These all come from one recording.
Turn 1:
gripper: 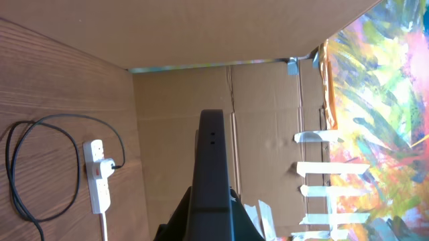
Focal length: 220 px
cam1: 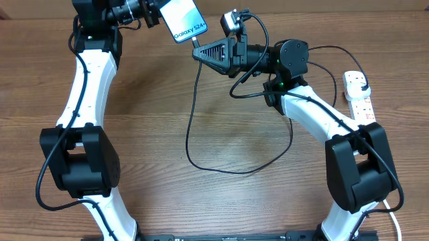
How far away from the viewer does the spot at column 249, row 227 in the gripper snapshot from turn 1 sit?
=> 61mm.
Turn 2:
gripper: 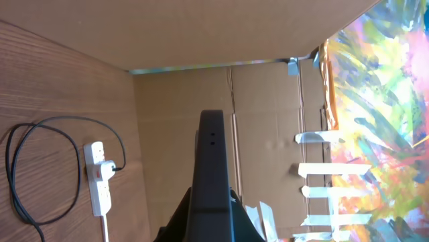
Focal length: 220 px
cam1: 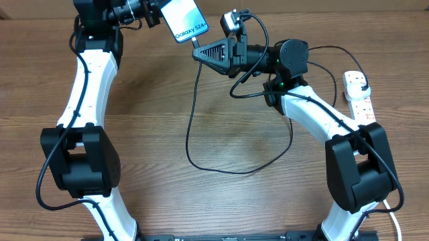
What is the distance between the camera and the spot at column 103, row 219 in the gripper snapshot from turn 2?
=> 638mm.
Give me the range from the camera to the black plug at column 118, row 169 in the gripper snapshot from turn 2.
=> 639mm.
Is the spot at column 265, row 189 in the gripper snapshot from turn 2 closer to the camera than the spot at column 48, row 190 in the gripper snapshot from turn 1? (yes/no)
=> No.
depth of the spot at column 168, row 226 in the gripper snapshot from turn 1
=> 61mm.
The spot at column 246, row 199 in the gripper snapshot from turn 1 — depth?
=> 1000mm.
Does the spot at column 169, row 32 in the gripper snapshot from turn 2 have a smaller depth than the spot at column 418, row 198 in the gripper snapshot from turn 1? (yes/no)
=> Yes.
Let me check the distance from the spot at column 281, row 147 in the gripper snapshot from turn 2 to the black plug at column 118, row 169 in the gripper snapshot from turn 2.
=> 674mm.
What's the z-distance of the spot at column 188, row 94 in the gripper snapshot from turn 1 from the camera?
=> 976mm.
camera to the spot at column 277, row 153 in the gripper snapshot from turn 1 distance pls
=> 984mm.
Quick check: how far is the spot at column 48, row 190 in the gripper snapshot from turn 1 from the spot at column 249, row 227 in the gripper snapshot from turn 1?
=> 553mm.
